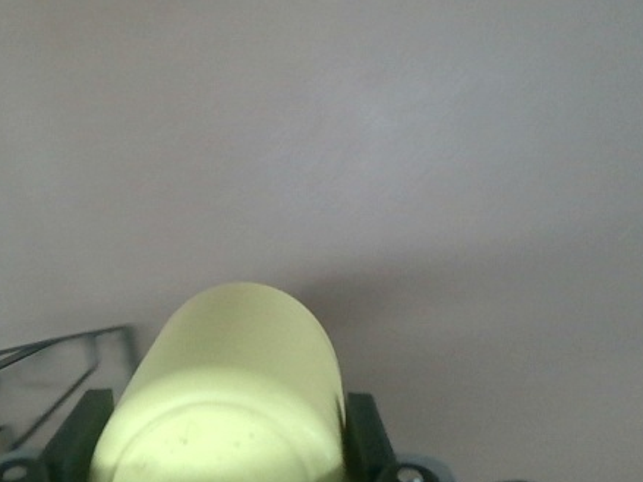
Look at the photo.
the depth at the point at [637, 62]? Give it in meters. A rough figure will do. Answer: 0.35
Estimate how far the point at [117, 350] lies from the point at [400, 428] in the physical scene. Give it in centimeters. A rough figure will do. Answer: 20
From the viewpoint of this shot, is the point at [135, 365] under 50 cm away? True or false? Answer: true
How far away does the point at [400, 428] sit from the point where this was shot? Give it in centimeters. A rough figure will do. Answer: 38
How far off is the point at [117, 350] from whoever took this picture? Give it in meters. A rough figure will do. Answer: 0.38
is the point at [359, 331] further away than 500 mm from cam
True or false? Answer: false
